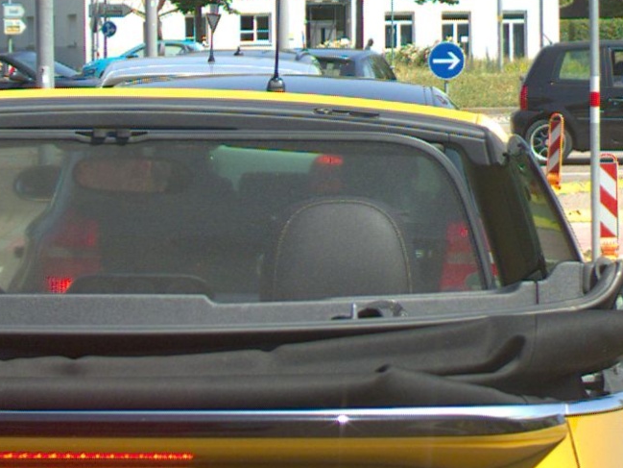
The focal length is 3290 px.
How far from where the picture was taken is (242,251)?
4654mm

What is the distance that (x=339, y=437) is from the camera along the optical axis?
3.65m

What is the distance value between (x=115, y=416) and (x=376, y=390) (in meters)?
0.30

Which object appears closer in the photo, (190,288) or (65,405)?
(65,405)

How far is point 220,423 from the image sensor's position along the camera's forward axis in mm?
3712

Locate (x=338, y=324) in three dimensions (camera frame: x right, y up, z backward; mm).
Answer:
(38, -126, -4641)

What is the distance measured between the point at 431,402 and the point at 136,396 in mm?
331

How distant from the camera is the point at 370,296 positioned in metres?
4.64

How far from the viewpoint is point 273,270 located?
4.65 m

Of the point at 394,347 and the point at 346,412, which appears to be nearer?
the point at 346,412

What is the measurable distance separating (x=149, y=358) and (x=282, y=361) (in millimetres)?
155

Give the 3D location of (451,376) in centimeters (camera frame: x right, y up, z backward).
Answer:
(16, -16, -379)

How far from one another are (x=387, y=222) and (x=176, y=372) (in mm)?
918

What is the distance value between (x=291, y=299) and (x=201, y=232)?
0.52ft

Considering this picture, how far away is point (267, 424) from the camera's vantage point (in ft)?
12.0

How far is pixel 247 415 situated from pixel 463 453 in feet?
0.80

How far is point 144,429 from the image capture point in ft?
12.0

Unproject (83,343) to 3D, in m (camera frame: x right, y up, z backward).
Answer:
(-0.27, -0.13, -3.94)

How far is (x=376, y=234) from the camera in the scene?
4.64 metres

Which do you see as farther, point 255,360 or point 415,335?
point 415,335

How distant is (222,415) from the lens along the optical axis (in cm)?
364
